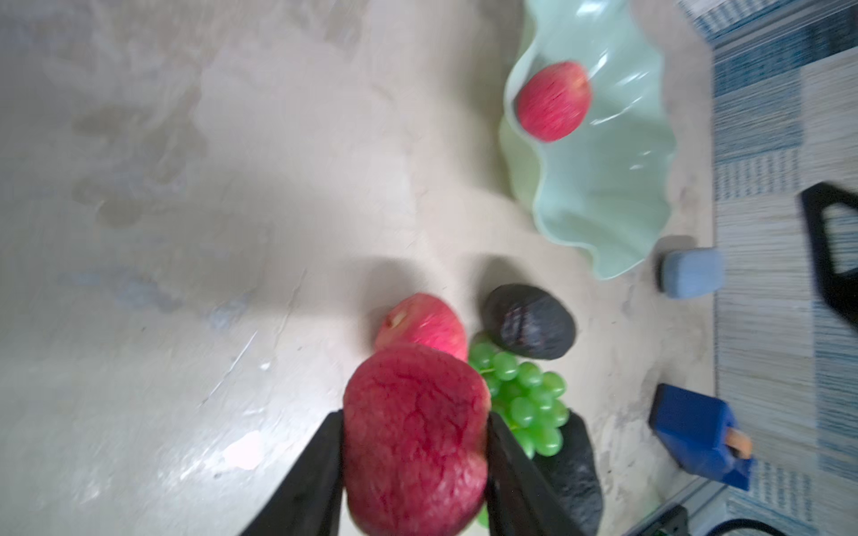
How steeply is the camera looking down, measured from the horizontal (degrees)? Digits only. 56
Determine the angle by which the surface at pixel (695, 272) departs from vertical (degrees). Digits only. 83
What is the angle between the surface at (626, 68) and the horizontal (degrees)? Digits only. 51
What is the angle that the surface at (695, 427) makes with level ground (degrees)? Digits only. 86
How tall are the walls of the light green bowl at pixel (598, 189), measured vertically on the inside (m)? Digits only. 0.062
